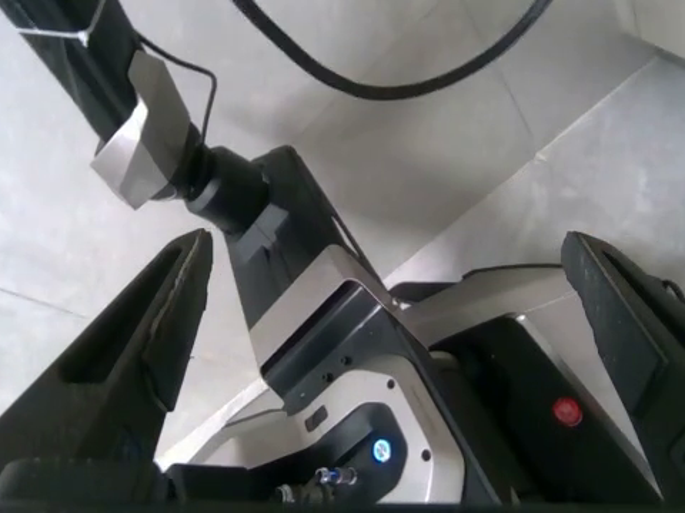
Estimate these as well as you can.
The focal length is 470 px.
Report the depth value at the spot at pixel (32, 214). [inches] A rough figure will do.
~23 in
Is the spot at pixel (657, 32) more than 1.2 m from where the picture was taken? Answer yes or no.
No
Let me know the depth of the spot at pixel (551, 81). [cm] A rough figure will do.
~80 cm
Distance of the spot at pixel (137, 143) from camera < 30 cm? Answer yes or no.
No
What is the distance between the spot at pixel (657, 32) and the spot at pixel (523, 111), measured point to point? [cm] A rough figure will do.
~22 cm
